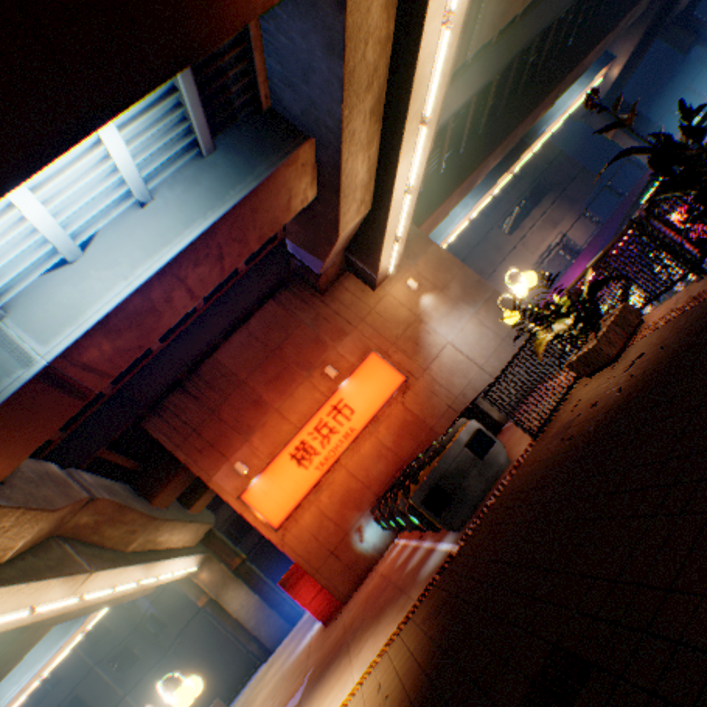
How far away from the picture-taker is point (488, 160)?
26162 millimetres

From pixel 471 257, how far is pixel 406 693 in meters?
46.6

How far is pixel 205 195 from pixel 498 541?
8928mm

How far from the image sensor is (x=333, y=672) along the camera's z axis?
371 inches

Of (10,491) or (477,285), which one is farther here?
(477,285)

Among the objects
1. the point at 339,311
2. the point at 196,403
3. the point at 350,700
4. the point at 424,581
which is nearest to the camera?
the point at 350,700

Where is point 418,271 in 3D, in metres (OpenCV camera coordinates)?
(2.60, -3.14, 19.28)

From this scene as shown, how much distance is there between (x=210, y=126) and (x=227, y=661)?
37.1 metres

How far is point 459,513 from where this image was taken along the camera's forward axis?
8692mm

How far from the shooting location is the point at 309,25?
357 inches

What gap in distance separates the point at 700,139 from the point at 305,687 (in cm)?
1217

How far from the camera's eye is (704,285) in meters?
6.31

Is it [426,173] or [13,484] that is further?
[426,173]

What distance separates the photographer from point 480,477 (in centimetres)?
892

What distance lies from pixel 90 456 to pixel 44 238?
355 inches

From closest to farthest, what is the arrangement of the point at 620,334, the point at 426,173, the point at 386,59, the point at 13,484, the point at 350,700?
the point at 350,700, the point at 620,334, the point at 386,59, the point at 13,484, the point at 426,173

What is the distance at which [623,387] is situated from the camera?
245 inches

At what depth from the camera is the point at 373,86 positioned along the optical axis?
1043 centimetres

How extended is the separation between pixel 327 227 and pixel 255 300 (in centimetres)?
541

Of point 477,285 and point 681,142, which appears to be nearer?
point 681,142

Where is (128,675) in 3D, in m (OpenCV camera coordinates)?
(-16.00, 23.12, 35.84)

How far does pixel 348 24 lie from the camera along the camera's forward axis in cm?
853

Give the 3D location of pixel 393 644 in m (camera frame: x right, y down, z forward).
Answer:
(0.61, 4.30, 7.09)
